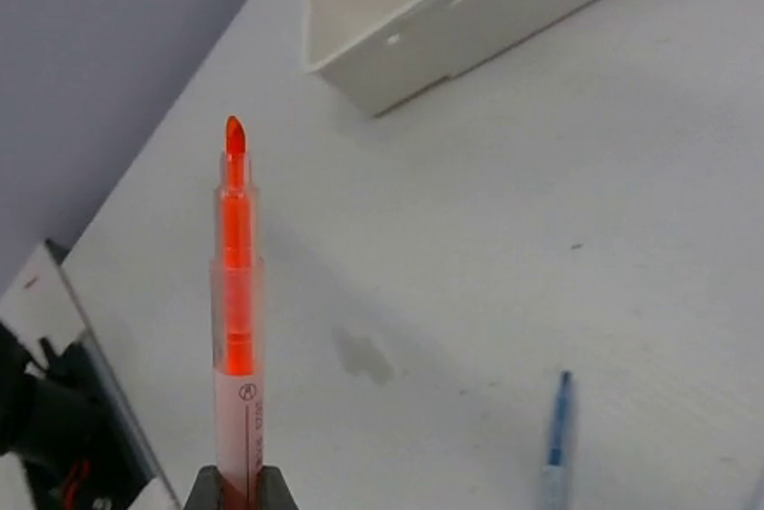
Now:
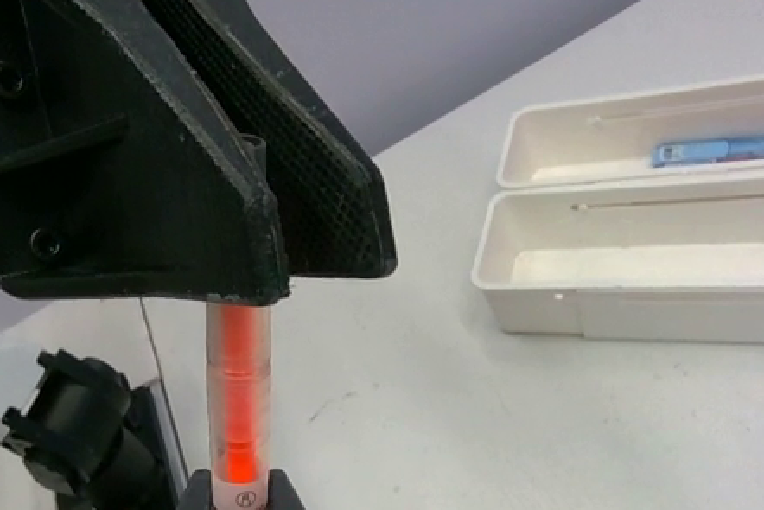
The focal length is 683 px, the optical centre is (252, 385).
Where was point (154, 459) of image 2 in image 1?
[87, 399]
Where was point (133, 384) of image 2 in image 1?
[62, 344]
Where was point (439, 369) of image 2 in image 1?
[324, 186]
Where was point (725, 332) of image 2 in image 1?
out of view
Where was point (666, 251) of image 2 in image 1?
out of view
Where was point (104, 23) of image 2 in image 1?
out of view
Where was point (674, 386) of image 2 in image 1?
[554, 74]
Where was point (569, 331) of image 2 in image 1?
[432, 79]
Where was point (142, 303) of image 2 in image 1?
[62, 272]
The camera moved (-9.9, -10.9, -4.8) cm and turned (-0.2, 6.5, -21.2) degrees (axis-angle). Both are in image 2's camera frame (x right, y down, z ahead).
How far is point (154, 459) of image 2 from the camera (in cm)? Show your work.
In image 1: (87, 399)
Lens distortion: small
Corrected for the turn = (87, 399) rotated by (0.2, -6.5, 21.2) degrees = (11, 320)
Disparity in x = 11 - 154 = -143 px
Pixels from centre = 11 - 252 = -241 px
Depth = (focal length × move right - pixels from centre × move ahead) / disparity = (683 × (-9.9) - (-241) × (-4.8)) / (-143) = (-6761.7 - 1156.8) / (-143) = -7918.5 / (-143) = 55.4 cm
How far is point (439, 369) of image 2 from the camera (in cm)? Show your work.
In image 1: (324, 186)
Lens distortion: small
Corrected for the turn = (324, 186) rotated by (0.2, -6.5, 21.2) degrees = (315, 211)
Disparity in y = 211 - 369 = -158 px
Pixels from centre = 211 - 385 = -174 px
Depth = (focal length × move down - pixels from centre × move ahead) / disparity = (683 × (-10.9) - (-174) × (-4.8)) / (-158) = (-7444.7 - 835.2) / (-158) = -8279.9 / (-158) = 52.4 cm
